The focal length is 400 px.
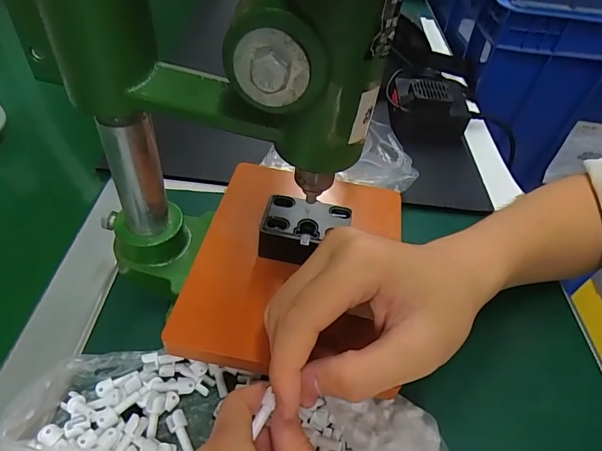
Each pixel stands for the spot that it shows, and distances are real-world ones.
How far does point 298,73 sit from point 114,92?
0.297 feet

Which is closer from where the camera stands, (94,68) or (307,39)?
(307,39)

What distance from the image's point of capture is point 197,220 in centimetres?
30.2

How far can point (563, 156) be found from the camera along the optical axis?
0.610 m

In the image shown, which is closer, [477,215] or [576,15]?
[477,215]

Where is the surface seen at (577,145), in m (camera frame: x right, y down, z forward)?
(0.406, -0.117, 0.593)

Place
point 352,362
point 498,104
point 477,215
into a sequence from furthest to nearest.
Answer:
point 498,104
point 477,215
point 352,362

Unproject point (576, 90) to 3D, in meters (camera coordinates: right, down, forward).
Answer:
(0.360, -0.177, 0.528)

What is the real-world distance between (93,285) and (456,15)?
699mm

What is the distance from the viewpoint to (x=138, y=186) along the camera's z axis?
0.238m

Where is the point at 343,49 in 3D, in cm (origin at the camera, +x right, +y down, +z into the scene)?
(1.5, -6.3, 14.4)

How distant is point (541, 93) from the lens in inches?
20.99

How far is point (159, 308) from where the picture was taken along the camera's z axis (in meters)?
0.283

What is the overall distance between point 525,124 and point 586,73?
88 mm

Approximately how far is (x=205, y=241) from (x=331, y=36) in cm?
16.4

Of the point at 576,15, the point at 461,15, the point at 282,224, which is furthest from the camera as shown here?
the point at 461,15

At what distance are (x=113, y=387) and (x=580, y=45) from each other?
0.603 metres

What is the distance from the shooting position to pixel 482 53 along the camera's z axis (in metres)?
0.564

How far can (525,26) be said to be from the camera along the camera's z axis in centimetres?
47.5

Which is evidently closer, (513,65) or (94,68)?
(94,68)

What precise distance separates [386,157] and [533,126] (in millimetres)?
304

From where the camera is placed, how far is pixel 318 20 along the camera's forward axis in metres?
0.136

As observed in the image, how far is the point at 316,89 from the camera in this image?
0.515 ft
